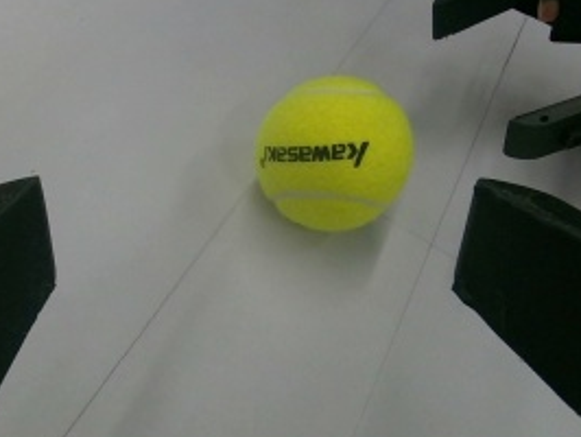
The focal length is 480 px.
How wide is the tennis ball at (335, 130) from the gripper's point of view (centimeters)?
I'd estimate 6.3 centimeters.
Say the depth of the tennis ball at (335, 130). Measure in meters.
I'd say 0.180 meters.
